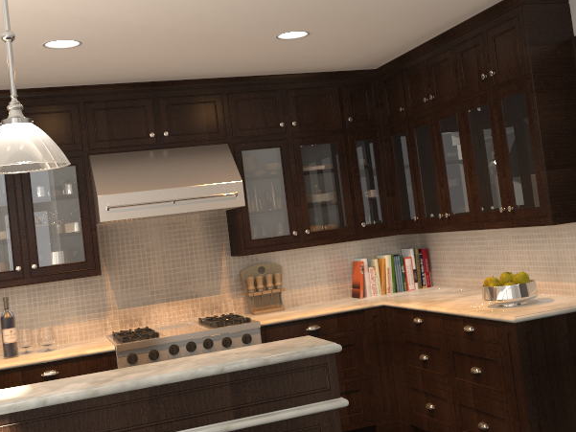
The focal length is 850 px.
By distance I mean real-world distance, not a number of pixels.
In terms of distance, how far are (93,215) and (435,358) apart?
239 cm

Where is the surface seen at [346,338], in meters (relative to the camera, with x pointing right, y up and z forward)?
(0.40, -0.83, 5.79)

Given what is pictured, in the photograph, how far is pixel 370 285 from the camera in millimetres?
6301

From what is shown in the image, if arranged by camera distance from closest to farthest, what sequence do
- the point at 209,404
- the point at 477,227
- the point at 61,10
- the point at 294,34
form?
1. the point at 209,404
2. the point at 61,10
3. the point at 294,34
4. the point at 477,227

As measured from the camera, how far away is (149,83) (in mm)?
5774

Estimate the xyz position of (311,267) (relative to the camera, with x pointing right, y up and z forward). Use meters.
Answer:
(0.18, -0.38, 6.37)

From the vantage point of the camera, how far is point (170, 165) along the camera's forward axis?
5.67 metres

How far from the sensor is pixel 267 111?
6.03 metres

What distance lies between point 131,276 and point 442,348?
2229 mm

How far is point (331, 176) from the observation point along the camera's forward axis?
6.14 m

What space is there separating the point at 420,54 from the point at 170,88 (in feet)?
5.65

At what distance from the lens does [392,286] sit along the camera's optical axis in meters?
6.34

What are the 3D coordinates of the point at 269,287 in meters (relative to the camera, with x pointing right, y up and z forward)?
(-0.13, -0.51, 6.15)

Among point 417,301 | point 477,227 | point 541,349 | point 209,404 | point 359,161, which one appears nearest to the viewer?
point 209,404

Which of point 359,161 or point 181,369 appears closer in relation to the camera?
point 181,369

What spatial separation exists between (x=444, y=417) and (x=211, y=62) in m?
2.64

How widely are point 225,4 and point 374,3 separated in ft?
2.61

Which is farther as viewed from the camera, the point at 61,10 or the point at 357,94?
the point at 357,94

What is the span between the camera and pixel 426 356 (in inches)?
210

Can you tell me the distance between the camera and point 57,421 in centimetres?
265

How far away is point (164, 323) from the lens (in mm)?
6042

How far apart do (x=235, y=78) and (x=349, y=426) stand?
2.51m
